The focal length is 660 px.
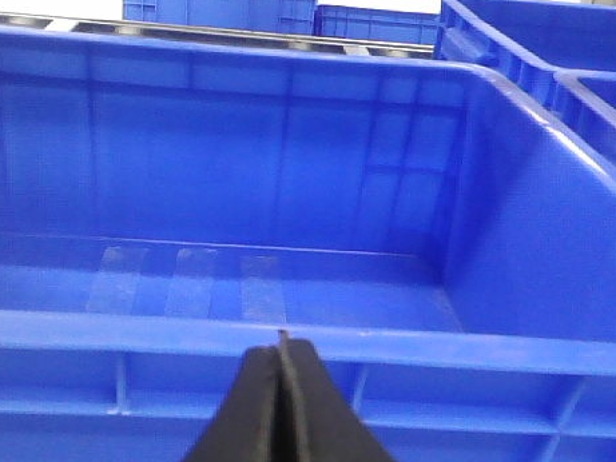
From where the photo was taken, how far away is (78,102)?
450 millimetres

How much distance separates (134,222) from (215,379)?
1.093 feet

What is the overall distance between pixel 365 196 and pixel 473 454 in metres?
0.312

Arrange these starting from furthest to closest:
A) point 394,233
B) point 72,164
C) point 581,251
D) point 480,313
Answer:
1. point 394,233
2. point 72,164
3. point 480,313
4. point 581,251

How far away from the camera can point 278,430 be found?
0.303 ft

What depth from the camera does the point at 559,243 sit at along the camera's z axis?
35.2cm

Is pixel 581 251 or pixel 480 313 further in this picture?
pixel 480 313

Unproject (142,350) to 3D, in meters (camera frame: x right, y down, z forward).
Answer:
(-0.044, 0.032, 0.175)

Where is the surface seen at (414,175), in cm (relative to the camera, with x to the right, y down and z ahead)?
(8.1, -4.2, 50.5)

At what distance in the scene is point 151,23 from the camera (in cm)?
111.1

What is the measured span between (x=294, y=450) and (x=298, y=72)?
39.5 centimetres

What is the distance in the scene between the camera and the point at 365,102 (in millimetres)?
472

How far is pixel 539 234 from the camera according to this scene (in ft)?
1.220

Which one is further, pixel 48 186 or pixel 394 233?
pixel 394 233

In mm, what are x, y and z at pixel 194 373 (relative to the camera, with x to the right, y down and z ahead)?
(-33, 41, 189)

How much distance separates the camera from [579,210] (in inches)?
13.20

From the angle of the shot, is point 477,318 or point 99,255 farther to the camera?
point 99,255

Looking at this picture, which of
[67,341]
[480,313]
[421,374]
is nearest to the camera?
[67,341]

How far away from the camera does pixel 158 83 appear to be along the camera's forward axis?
1.475 ft

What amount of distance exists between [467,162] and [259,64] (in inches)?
6.40

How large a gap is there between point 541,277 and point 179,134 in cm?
25.9

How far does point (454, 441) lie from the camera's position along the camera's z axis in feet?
0.690

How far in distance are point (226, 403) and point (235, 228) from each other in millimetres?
426
